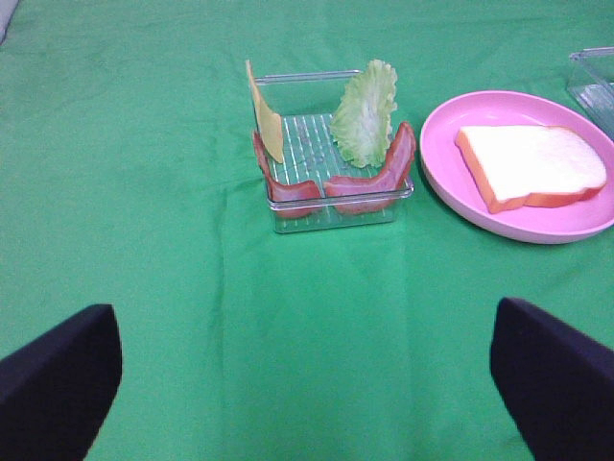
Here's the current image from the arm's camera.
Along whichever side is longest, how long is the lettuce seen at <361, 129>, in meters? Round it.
Estimated 0.11 m.
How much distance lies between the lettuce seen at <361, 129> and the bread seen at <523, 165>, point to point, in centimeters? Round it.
Best guess: 17 cm.
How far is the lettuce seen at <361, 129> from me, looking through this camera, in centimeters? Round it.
The lettuce seen at <361, 129> sits about 50 cm away.
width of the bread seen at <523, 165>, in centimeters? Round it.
Somewhere near 13 cm.
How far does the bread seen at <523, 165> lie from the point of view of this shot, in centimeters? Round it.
Close to 48 cm.
